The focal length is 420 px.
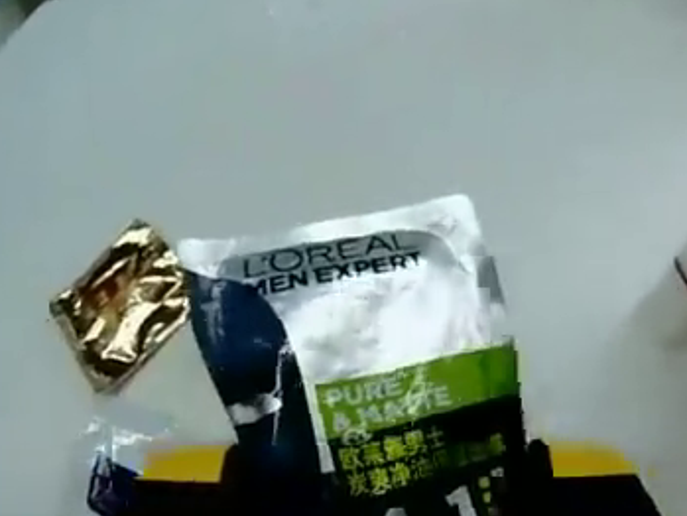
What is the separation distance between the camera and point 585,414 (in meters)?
0.122

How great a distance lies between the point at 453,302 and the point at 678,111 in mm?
258

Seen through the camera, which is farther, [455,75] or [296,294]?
[455,75]

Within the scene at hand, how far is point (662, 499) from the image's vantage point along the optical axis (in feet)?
0.323

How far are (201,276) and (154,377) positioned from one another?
0.045 meters

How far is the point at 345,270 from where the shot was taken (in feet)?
0.517

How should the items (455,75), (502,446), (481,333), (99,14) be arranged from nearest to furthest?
(502,446) < (481,333) < (455,75) < (99,14)

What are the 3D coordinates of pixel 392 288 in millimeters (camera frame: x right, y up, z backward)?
(18, -11, -152)

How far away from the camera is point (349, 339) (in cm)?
14.1

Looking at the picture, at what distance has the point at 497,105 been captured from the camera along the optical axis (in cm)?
21.9

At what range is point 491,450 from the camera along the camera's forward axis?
0.382 ft

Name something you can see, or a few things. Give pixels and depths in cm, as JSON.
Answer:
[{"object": "small gold packet", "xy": [121, 304], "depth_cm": 15.9}]

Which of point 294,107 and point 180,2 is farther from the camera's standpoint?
point 180,2

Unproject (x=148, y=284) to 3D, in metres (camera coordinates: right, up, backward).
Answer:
(-0.083, -0.011, -0.164)

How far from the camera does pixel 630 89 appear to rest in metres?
0.236

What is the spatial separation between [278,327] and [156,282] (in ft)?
0.201

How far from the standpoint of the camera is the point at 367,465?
0.117 metres

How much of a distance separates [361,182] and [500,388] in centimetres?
10.8
